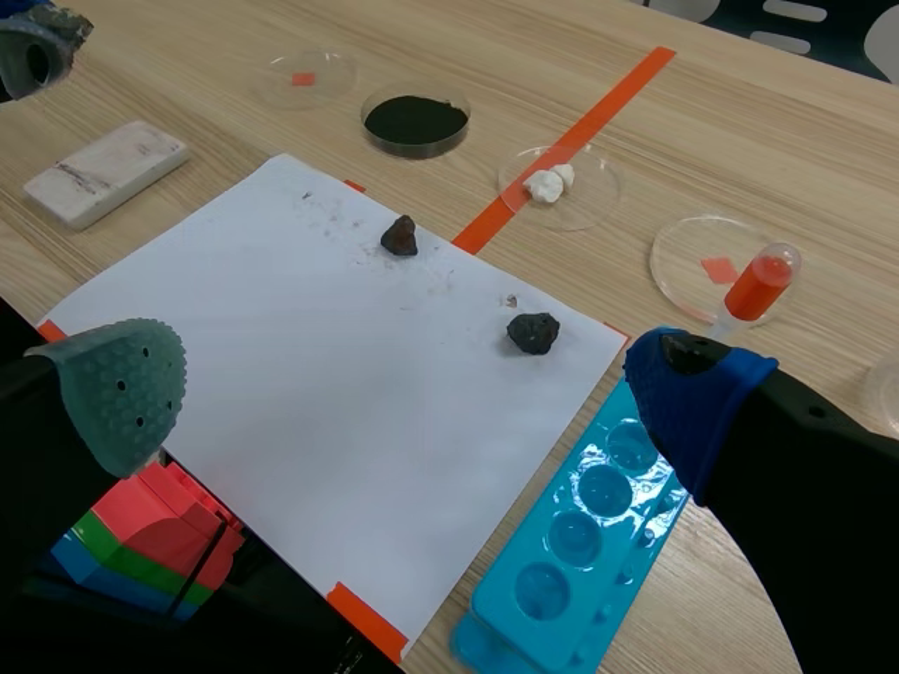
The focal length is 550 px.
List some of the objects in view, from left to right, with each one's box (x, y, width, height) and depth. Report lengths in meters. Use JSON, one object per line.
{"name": "white paper sheet", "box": [49, 156, 575, 493], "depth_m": 0.308}
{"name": "clear petri dish", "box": [253, 49, 104, 61], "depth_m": 0.498}
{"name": "petri dish with black powder", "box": [361, 81, 110, 78], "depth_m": 0.451}
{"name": "dark rock", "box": [381, 215, 36, 42], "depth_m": 0.363}
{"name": "clear petri dish", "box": [497, 145, 125, 87], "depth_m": 0.407}
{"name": "dark rock", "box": [507, 313, 53, 42], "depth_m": 0.319}
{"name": "white chunk", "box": [523, 170, 42, 34], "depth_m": 0.393}
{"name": "white chunk", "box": [551, 164, 24, 28], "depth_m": 0.401}
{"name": "clear petri dish", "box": [650, 215, 146, 111], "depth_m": 0.366}
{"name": "orange-capped tube", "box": [725, 243, 77, 79], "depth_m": 0.281}

